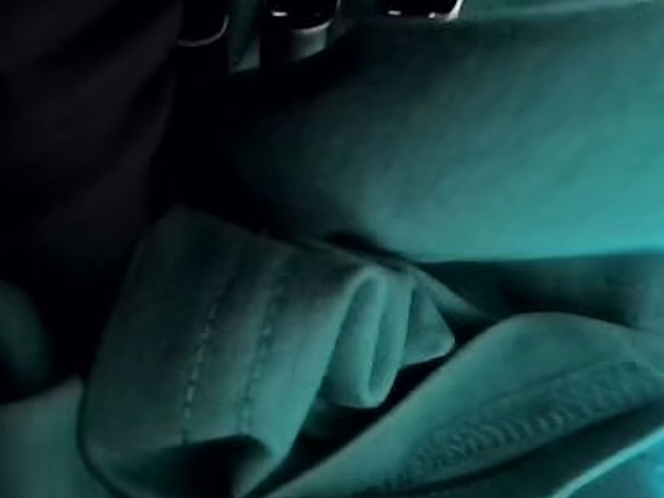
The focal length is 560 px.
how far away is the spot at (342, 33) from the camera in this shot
8.0 centimetres
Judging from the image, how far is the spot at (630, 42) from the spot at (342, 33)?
3.4 centimetres
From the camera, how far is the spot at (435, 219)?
8.2 centimetres
